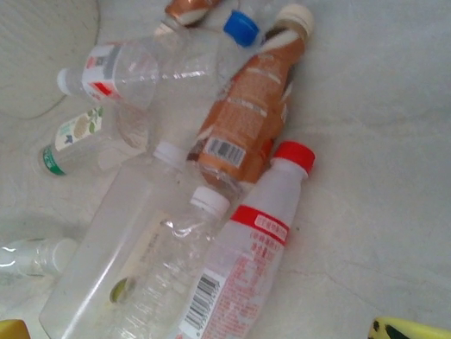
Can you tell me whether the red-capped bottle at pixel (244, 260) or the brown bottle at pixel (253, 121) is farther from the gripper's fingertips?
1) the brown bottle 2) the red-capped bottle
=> 1)
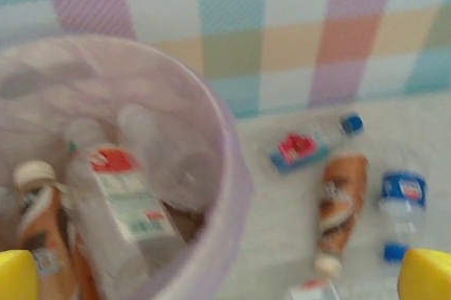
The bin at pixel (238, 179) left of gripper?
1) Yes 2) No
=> 2)
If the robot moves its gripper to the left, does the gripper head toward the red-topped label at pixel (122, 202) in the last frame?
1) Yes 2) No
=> 1)
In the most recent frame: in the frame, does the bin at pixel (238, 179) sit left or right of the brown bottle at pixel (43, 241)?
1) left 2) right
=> 2)
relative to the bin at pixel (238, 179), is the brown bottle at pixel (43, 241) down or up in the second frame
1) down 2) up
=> 1)
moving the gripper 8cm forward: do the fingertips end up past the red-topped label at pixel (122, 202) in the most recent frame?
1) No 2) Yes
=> 1)
